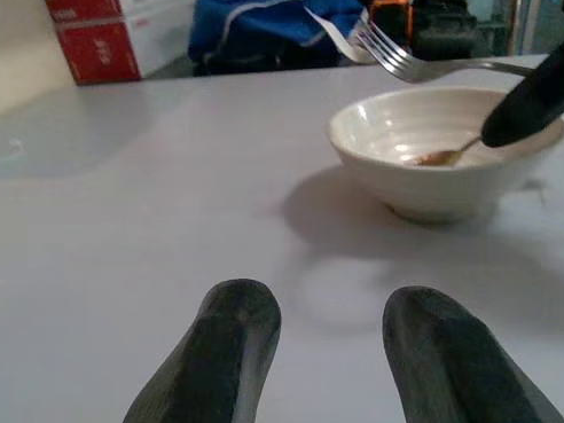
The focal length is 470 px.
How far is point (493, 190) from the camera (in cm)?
27.9
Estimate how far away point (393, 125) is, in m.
0.371
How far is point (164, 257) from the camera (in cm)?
33.5
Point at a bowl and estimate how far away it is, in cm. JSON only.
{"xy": [433, 146], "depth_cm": 36.6}
